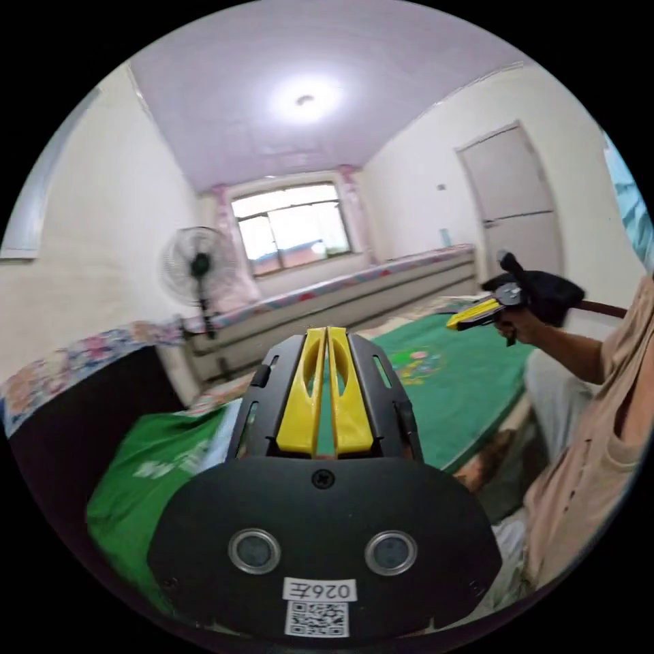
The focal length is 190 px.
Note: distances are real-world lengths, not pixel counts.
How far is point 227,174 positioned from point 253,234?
1298 millimetres

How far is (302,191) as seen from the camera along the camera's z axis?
325.9 cm

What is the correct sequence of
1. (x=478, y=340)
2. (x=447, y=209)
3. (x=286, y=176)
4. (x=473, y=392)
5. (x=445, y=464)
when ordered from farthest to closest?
(x=286, y=176) → (x=447, y=209) → (x=478, y=340) → (x=473, y=392) → (x=445, y=464)

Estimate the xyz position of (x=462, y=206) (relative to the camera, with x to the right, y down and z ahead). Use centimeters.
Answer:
(185.8, -179.6, 197.6)

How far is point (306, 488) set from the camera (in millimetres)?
43

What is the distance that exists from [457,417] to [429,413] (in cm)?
6.0

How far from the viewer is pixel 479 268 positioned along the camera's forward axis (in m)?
2.130

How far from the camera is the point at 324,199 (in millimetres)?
3430

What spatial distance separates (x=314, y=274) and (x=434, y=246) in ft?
7.369

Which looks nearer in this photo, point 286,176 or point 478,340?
point 478,340

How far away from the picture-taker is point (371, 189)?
11.184ft

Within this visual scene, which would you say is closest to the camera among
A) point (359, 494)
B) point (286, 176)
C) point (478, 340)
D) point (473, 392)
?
point (359, 494)

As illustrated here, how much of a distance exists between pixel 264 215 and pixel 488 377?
13.197ft

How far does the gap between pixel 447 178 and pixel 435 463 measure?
339.9 cm

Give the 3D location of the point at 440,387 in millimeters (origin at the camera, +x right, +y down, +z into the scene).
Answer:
(266, 132, 414)

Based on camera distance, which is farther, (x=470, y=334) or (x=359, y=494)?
(x=470, y=334)

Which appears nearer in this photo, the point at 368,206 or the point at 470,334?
the point at 470,334

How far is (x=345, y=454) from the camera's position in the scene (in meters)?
0.061

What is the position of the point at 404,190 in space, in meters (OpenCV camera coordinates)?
(1.305, -2.563, 2.743)

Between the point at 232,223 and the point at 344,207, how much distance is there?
228.4 cm

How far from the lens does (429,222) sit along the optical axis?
2601mm

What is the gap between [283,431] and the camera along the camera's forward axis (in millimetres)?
65

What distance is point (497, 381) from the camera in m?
0.349
